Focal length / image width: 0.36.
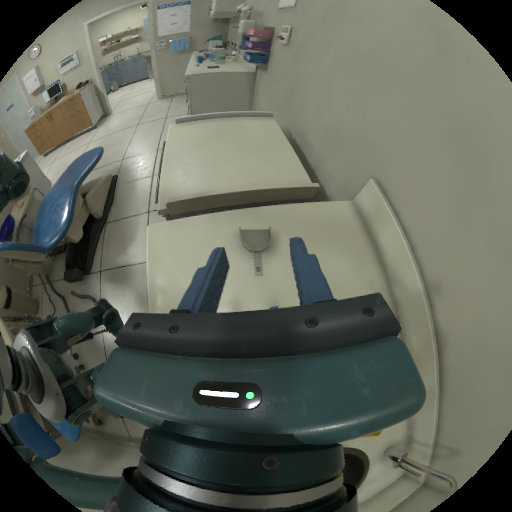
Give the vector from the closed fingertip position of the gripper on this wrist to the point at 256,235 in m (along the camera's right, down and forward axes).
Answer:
(-0.001, -0.043, 0.259)

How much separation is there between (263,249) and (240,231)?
6.2 centimetres

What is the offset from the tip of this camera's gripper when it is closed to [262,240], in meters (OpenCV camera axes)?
(0.013, -0.031, 0.257)

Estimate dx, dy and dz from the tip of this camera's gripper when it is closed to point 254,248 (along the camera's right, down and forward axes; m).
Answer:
(-0.005, -0.013, 0.247)

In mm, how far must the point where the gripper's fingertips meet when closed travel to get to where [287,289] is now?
244

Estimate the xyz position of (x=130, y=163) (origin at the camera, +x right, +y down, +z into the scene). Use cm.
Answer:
(-138.6, -102.2, 155.4)

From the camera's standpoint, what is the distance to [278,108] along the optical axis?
84.5 cm

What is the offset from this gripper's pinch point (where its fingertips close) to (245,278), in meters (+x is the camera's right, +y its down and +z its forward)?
(-0.023, 0.048, 0.222)

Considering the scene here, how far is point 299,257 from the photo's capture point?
0.117m

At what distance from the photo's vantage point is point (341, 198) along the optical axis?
0.583 m

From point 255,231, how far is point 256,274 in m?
0.100

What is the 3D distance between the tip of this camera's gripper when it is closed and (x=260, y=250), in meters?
0.231

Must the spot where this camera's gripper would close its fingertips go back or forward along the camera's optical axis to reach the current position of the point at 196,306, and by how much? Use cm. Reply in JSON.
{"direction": "back", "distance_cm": 6.0}

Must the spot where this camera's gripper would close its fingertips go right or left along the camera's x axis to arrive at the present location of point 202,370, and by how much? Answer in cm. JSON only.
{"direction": "left", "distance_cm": 1.7}

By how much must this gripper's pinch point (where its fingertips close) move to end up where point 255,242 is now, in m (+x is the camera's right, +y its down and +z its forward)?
(-0.003, -0.027, 0.253)

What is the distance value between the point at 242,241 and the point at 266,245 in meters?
0.054

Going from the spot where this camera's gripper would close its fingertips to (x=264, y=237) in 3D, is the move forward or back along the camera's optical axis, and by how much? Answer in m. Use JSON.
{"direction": "forward", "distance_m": 0.260}

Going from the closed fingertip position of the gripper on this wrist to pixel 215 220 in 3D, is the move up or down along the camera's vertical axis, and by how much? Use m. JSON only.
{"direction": "up", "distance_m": 0.079}

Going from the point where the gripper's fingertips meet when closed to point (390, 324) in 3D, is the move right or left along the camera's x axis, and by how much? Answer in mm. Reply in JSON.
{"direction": "right", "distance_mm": 42}

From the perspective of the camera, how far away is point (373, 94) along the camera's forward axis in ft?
0.963
